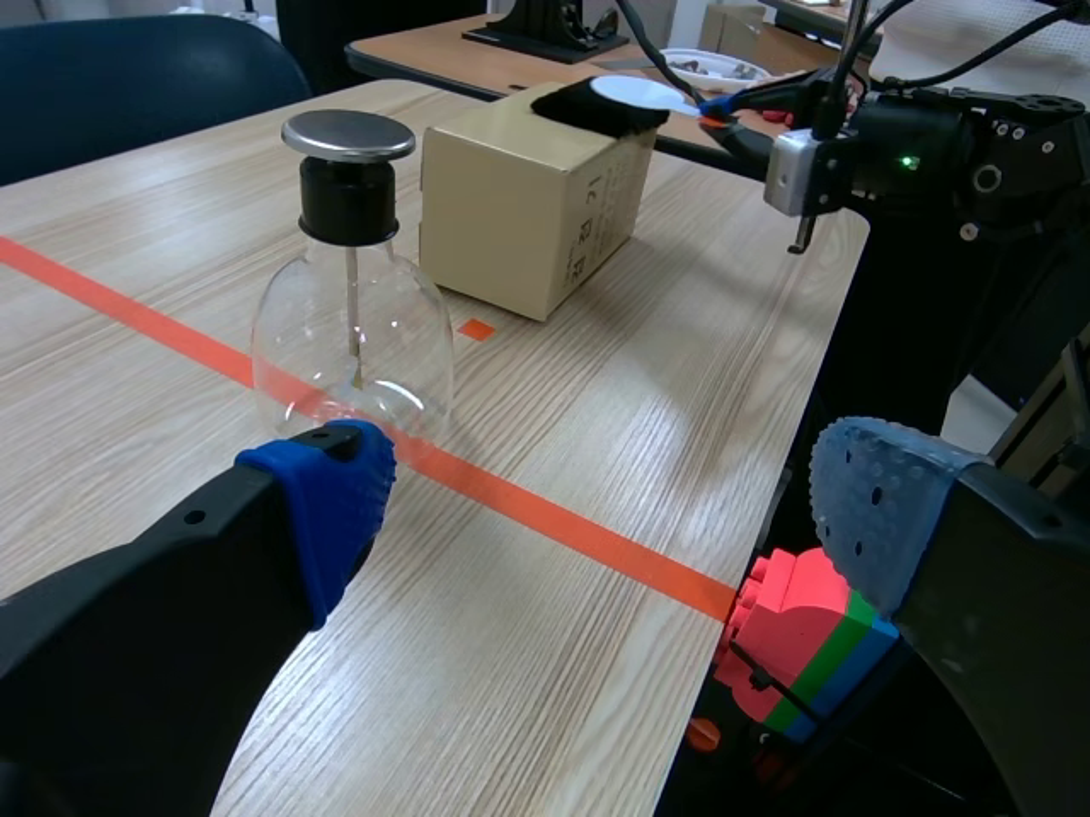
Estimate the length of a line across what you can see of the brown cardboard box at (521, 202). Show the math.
True span ~ 12.1 cm
Endpoints: (487, 300), (550, 122)
Apparent span = sqrt((550 - 487)**2 + (300 - 122)**2) = 189 px
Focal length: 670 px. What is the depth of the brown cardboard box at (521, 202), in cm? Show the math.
Distance from the camera = focal length * true span / apparent span = 670 * 12.1 / 189 = 42.9 cm
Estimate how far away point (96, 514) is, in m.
0.29
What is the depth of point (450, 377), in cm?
33.6
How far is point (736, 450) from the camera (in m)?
0.38
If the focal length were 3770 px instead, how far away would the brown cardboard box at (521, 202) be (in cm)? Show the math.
Distance from the camera = focal length * true span / apparent span = 3770 * 12.1 / 189 = 241.4 cm
